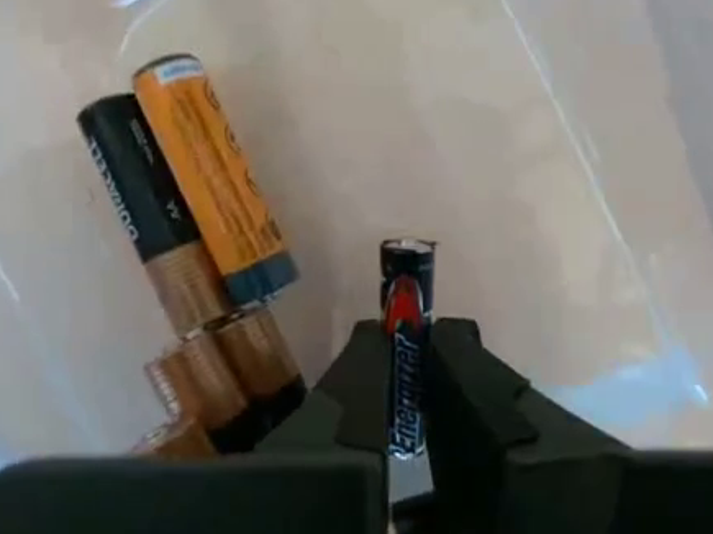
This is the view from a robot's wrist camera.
is the battery at (x=172, y=89) thinner than 3 cm across
Answer:
Yes.
